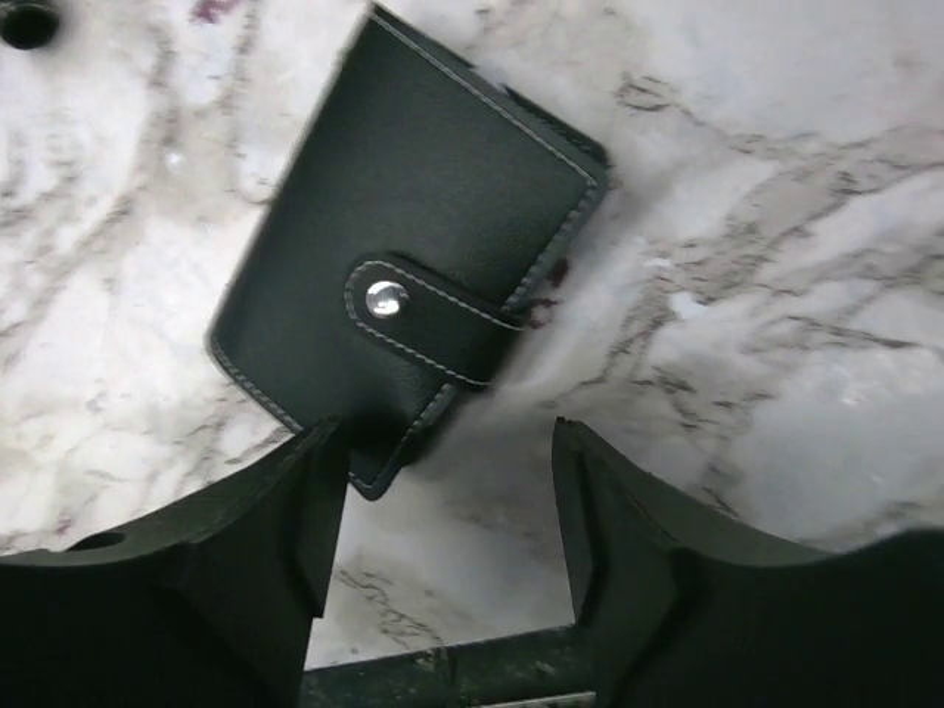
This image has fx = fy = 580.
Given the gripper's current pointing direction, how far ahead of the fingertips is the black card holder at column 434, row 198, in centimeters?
3.3 centimeters
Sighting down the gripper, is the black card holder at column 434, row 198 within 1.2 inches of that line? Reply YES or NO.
NO
